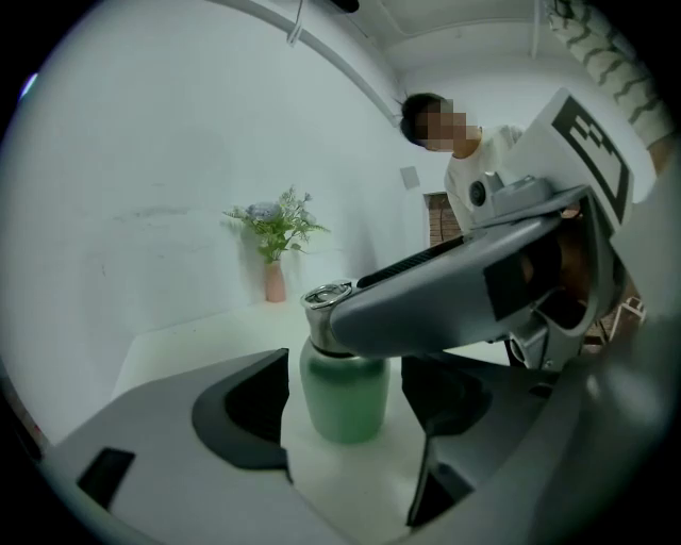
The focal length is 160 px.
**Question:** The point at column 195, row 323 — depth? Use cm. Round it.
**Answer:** 31 centimetres.

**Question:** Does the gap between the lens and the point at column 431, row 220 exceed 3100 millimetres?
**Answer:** No.

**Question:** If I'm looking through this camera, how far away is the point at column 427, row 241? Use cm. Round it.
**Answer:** 153 centimetres.

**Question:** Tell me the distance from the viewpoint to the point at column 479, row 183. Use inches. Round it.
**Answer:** 4 inches.

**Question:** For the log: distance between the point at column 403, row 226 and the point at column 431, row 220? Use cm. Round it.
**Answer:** 38 centimetres.

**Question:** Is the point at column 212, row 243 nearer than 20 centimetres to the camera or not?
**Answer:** No.

